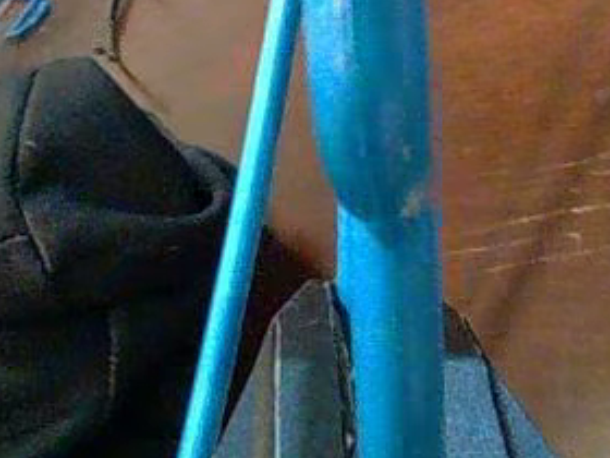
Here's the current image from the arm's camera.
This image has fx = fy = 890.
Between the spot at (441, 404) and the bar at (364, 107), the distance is 2 cm.
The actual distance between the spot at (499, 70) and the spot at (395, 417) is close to 21 cm.
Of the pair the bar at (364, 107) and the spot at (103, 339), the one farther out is the spot at (103, 339).
